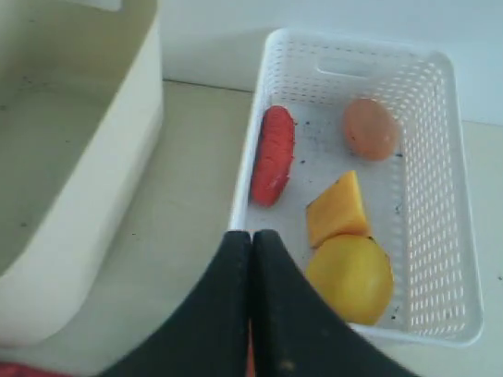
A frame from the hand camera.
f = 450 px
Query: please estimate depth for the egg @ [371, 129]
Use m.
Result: Roughly 0.377m.
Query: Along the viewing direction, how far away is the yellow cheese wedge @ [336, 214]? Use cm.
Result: Approximately 32.1cm.
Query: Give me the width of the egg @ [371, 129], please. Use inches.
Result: About 1.7in across.
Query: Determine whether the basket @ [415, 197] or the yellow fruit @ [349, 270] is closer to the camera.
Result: Should be the yellow fruit.
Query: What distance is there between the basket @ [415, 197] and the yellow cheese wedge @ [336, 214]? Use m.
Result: About 0.080m apart.
